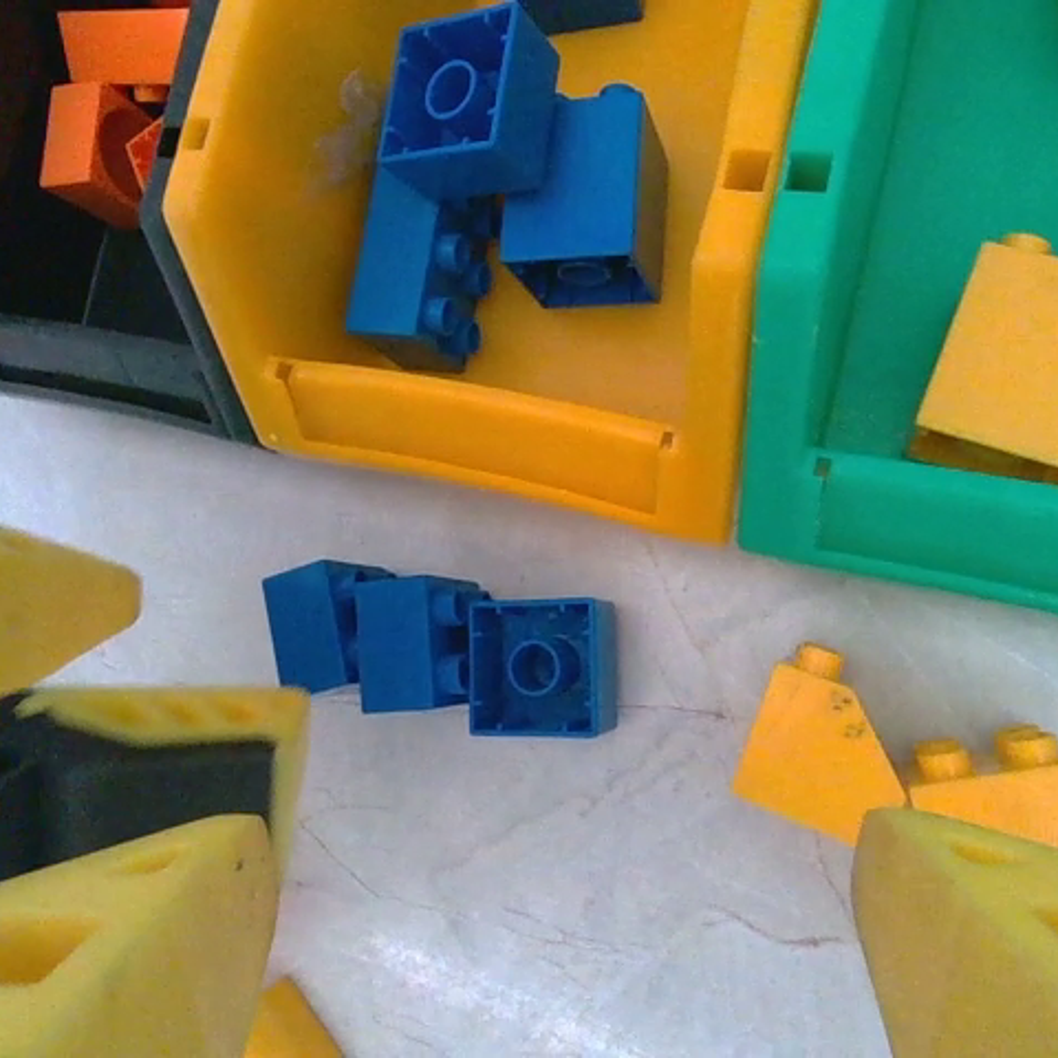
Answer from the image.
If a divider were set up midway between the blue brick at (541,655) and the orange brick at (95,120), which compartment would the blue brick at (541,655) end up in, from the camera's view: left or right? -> Right.
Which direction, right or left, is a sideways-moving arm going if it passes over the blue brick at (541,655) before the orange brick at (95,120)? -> Left.
